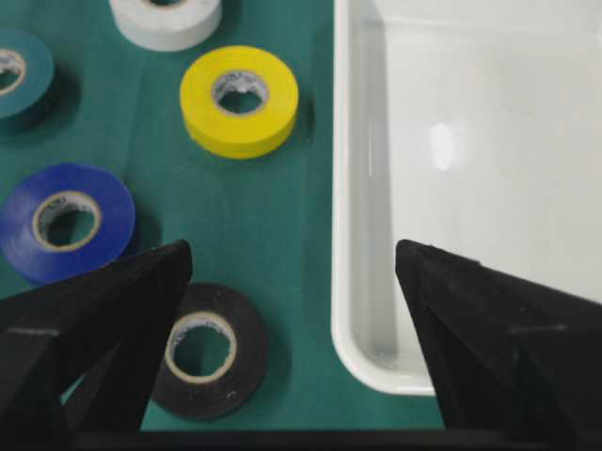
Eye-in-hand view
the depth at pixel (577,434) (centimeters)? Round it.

About 8 centimeters

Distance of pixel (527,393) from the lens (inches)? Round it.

About 3 inches

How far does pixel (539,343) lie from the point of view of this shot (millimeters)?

About 84 millimeters

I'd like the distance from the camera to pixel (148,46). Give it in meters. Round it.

About 0.41 meters

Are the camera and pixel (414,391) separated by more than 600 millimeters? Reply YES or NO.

NO

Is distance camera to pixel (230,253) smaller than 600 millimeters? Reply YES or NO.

YES

